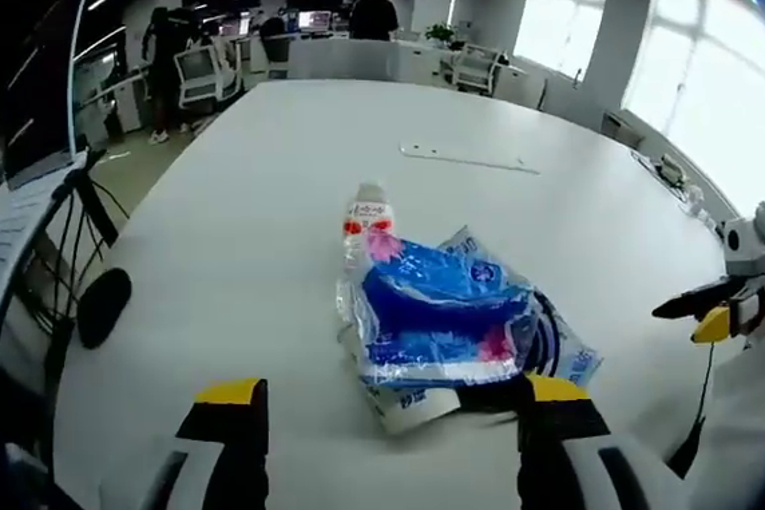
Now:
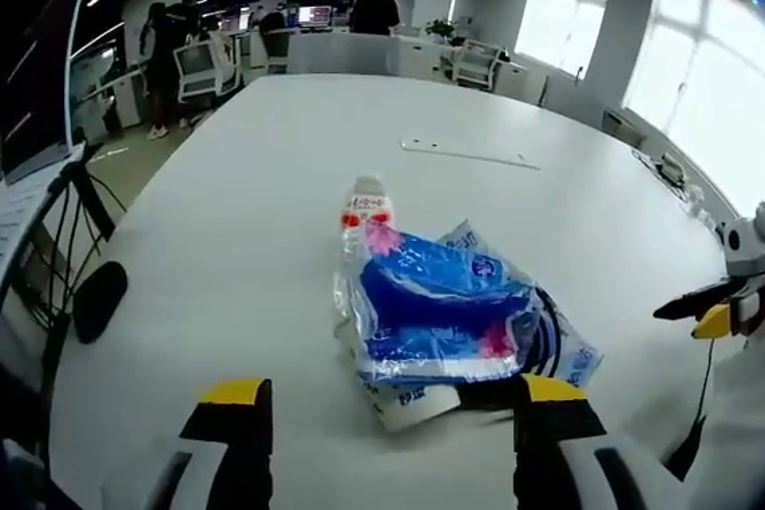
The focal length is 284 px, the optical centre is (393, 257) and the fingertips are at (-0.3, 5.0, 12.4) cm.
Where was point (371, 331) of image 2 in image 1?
[372, 336]
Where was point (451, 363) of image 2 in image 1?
[451, 366]
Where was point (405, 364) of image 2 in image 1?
[406, 368]
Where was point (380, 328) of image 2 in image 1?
[381, 333]
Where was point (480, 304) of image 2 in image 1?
[479, 309]
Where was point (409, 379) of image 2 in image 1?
[410, 382]
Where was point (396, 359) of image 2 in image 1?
[397, 363]
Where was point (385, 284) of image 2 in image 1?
[386, 291]
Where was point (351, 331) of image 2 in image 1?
[353, 336]
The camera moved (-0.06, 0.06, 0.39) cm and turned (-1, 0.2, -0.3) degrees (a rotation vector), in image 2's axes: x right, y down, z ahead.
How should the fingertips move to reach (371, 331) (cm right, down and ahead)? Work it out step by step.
In image 1: (372, 336)
Lens distortion: small
With the camera's turn undone = (372, 336) rotated by (1, -0.2, 0.3) degrees = (371, 331)
Disparity in x = 371 - 371 = 0 px, too small to triangulate
Depth ~ 15.8 cm
Right of the camera = (x - centre x) * depth / focal length = (371 - 393) * 15.8 / 284 = -1.2 cm
Down from the camera = (y - centre y) * depth / focal length = (331 - 257) * 15.8 / 284 = 4.1 cm
Offset = (right, down, depth) - fingertips = (-1.2, 4.1, 15.8) - (-0.3, 5.0, 12.4) = (-0.9, -0.9, 3.4) cm
Between the fingers? no
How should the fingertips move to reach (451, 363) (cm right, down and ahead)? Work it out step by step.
In image 1: (451, 366)
Lens distortion: small
With the camera's turn undone = (451, 366) rotated by (1, -0.2, 0.3) degrees = (449, 361)
Disparity in x = 449 - 451 = -2 px, too small to triangulate
Depth ~ 16.6 cm
Right of the camera ~ 3.6 cm
Down from the camera ~ 6.6 cm
Offset = (right, down, depth) - fingertips = (3.6, 6.6, 16.6) - (-0.3, 5.0, 12.4) = (3.9, 1.6, 4.2) cm
Between the fingers? no
